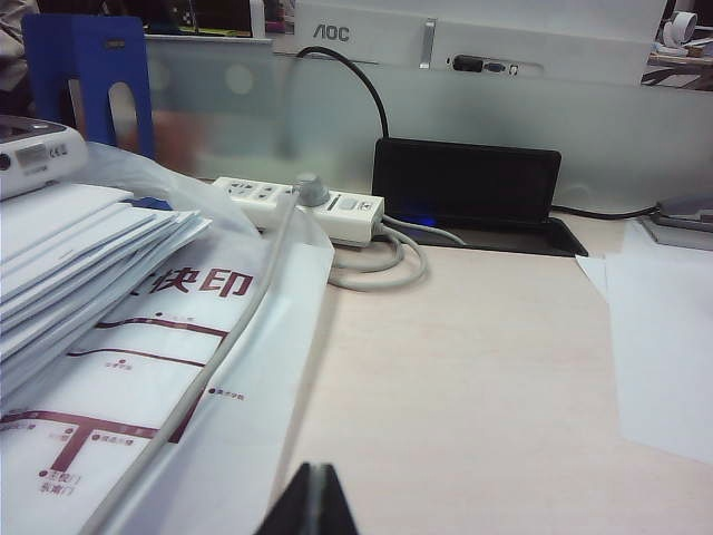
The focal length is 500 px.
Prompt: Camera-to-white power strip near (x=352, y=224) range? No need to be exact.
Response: 20 inches

